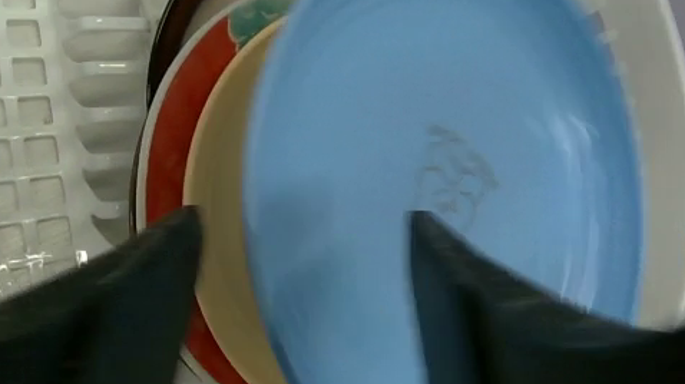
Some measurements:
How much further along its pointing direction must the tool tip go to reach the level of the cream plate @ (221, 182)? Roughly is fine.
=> 0.05 metres more.
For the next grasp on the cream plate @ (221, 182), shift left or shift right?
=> From what I can see, left.
